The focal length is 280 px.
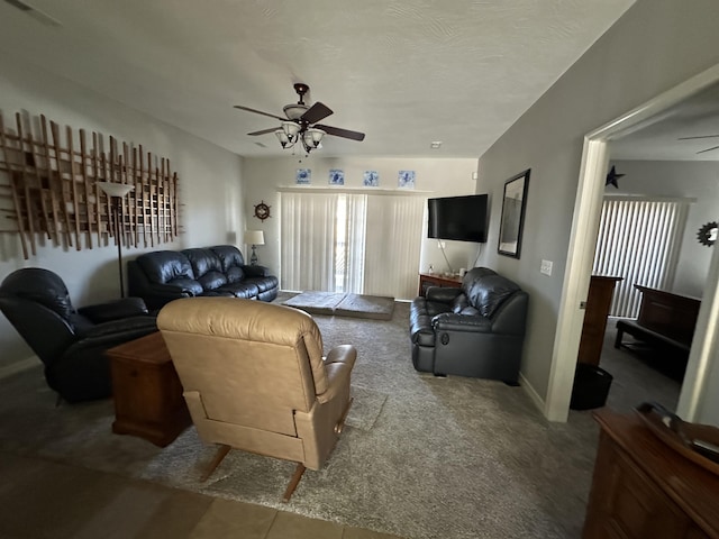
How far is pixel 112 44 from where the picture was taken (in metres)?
2.29

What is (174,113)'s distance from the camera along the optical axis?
3750 mm

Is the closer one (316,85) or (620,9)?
(620,9)

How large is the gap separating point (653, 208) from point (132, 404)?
709 cm

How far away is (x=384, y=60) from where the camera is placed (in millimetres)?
2318

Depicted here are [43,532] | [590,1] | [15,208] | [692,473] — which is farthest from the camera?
[15,208]

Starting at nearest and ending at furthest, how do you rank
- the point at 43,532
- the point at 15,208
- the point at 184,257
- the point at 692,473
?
the point at 692,473
the point at 43,532
the point at 15,208
the point at 184,257

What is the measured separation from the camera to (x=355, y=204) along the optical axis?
5762 millimetres

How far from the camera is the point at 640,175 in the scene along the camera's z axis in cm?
447

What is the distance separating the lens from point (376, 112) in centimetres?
342

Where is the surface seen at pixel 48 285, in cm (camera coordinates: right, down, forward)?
(-231, 12, 210)

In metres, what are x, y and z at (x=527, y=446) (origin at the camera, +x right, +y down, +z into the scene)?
(1.19, 1.25, 2.00)

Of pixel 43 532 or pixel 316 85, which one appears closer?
pixel 43 532

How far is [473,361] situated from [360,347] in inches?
53.3

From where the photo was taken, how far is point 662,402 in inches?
102

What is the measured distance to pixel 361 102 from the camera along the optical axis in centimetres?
316

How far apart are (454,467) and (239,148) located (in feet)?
19.2

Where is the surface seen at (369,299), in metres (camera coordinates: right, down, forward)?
(0.19, 0.58, 5.48)

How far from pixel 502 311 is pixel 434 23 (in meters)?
2.38

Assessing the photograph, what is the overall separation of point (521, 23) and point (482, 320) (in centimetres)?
232

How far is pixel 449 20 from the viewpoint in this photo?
185cm

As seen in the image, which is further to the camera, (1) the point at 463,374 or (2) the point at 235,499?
(1) the point at 463,374

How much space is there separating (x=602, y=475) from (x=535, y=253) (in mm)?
2065
